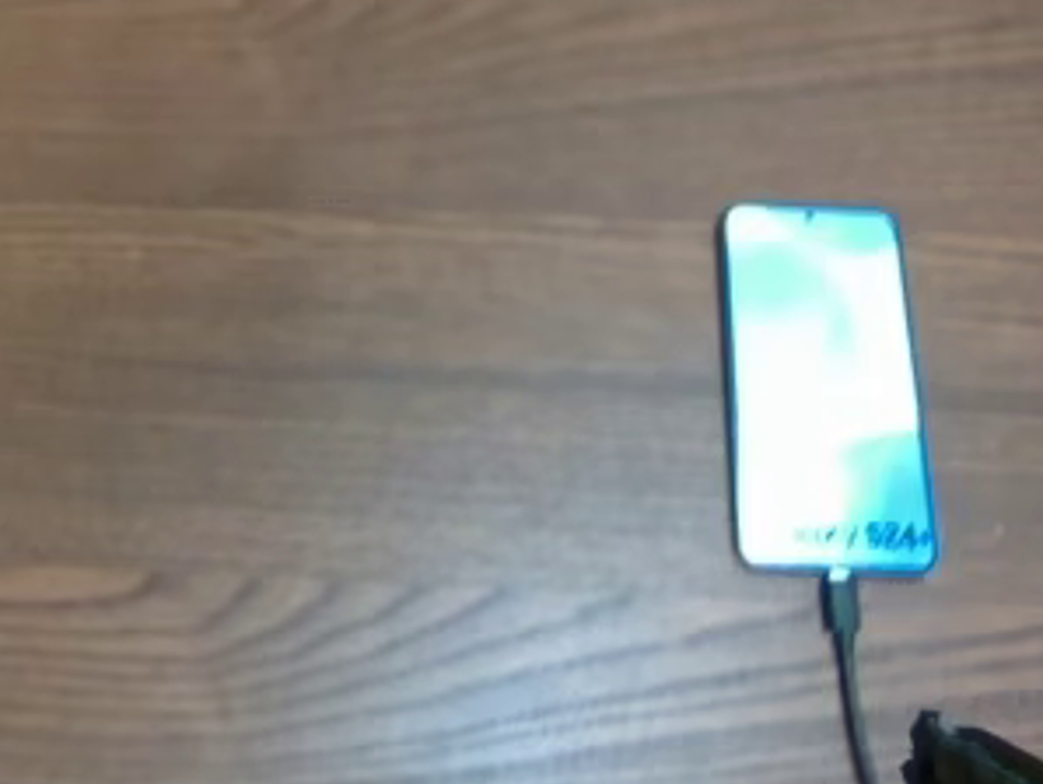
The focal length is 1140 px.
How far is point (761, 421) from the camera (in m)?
0.456
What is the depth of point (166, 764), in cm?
41.1
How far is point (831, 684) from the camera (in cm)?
42.1
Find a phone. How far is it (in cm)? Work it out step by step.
Position in the image: (820, 365)
Endpoints: (730, 397), (915, 384)
Size in the image = √((915 - 730)² + (397 - 384)²) = 185 px
Physical size ≈ 7.6 cm
Distance from the camera = focal length × physical size / size in the image = 1140 × 7.6 / 185 = 46.8 cm
